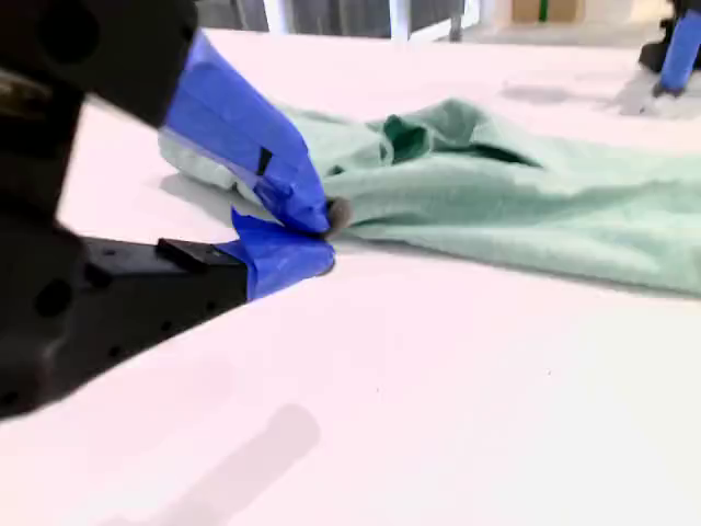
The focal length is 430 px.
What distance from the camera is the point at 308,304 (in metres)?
0.144

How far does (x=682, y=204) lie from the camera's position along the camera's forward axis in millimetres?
144

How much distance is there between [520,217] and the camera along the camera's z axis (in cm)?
15.0

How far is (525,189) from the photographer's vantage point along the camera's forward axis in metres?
0.145

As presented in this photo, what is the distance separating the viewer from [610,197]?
0.147 m

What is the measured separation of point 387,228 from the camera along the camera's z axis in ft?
0.517

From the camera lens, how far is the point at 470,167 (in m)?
0.144

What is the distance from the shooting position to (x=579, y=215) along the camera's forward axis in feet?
0.486

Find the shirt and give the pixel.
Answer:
[525,196]
